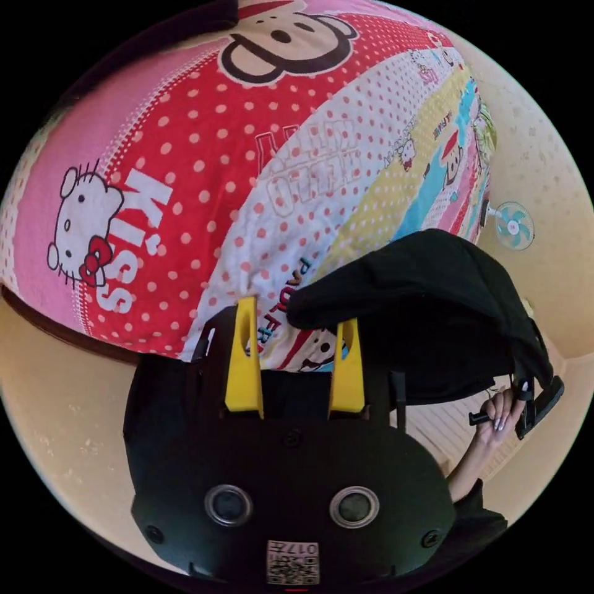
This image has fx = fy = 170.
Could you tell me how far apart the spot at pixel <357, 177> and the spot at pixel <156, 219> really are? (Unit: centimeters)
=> ~21.2 cm
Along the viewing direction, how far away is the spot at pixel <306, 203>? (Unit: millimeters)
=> The camera is 157 mm from the spot at pixel <306, 203>.
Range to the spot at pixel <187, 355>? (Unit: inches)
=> Around 6.3 in.
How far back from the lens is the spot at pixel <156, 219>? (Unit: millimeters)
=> Depth: 93 mm.
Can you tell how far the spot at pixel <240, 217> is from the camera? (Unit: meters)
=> It's about 0.129 m away.
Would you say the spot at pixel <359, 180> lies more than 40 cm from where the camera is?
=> no
